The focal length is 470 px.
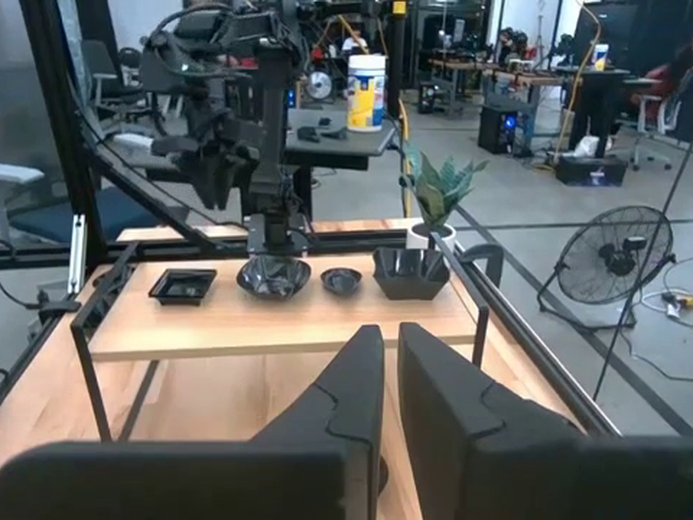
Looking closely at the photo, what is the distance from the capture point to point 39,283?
0.986 m

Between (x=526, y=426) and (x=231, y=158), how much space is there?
607 millimetres

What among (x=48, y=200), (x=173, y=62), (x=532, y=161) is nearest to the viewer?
(x=173, y=62)

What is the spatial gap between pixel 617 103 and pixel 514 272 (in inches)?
88.86

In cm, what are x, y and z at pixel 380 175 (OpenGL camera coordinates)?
(28.3, 70.0, -390.7)

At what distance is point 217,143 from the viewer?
2.005 feet

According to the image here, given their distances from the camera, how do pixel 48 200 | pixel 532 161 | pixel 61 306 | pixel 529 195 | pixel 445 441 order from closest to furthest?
pixel 445 441, pixel 61 306, pixel 48 200, pixel 529 195, pixel 532 161

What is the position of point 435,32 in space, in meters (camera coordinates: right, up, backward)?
(0.931, 2.377, -4.897)

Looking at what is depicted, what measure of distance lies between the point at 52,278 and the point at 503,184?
12.219 ft

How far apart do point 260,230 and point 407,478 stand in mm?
320

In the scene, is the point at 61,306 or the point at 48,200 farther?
the point at 48,200

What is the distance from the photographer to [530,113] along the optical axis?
4543 mm

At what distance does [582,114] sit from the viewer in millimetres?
4109

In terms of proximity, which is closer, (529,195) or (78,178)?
(78,178)

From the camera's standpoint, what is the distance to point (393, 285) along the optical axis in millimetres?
542

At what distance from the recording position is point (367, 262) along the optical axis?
2.087 feet

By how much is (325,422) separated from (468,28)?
217.14 inches

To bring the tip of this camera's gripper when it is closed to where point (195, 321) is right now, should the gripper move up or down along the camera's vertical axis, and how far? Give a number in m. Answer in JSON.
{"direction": "down", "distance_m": 0.047}

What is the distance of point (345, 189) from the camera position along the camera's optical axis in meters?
3.543

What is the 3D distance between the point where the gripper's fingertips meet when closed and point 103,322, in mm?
476

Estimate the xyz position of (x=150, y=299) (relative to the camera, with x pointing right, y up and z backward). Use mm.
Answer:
(-226, -46, -541)

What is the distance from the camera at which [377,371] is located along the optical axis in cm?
7.9

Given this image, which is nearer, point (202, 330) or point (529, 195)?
point (202, 330)

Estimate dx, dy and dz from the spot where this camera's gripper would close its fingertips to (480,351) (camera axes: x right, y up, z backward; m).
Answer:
(0.134, -0.080, -0.397)

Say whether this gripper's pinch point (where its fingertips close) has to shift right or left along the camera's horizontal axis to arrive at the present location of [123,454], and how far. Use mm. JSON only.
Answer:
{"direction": "left", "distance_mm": 27}

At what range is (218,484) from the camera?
0.115 feet

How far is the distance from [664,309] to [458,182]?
2.077m
